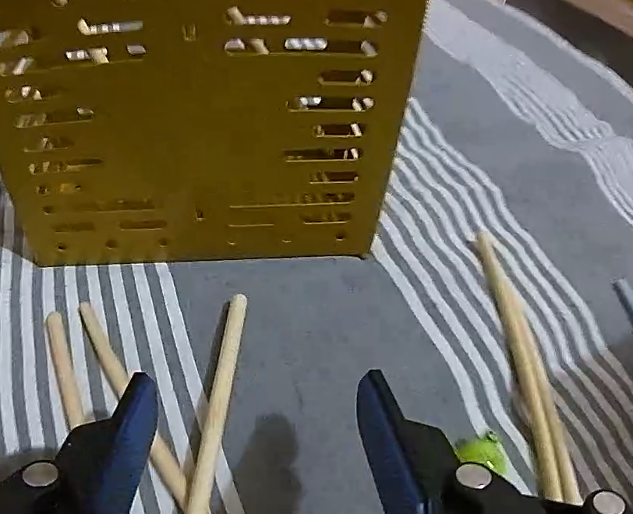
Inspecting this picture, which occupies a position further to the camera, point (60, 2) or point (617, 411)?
point (617, 411)

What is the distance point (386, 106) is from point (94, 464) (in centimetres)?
14.0

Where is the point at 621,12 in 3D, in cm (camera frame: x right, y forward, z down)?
(80.5, 93.3, -61.9)

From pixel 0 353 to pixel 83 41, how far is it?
4.67 inches

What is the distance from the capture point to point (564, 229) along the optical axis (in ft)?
0.797

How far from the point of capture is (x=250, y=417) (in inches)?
6.11

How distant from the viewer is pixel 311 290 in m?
0.195

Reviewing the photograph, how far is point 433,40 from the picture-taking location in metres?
0.395

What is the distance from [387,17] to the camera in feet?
0.447

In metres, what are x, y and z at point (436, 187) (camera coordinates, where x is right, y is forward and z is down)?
(0.064, 0.249, -0.037)

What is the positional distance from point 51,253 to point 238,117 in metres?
0.100

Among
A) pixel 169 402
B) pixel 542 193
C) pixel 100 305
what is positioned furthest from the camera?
pixel 542 193

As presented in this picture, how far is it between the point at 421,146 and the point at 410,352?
14.0 cm

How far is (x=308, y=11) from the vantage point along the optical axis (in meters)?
0.131

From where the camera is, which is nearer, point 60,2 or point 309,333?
point 60,2

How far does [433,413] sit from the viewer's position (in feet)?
0.539

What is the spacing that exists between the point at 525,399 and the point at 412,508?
11.8cm

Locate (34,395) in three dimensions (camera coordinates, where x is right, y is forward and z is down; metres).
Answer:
(-0.099, 0.145, 0.049)

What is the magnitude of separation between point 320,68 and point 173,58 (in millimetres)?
46

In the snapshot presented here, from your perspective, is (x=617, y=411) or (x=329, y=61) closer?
(x=329, y=61)

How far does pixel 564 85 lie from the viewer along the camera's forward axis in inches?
14.82

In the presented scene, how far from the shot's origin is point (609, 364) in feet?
0.612

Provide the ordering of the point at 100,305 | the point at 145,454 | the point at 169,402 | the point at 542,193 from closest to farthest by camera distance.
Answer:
the point at 145,454
the point at 169,402
the point at 100,305
the point at 542,193
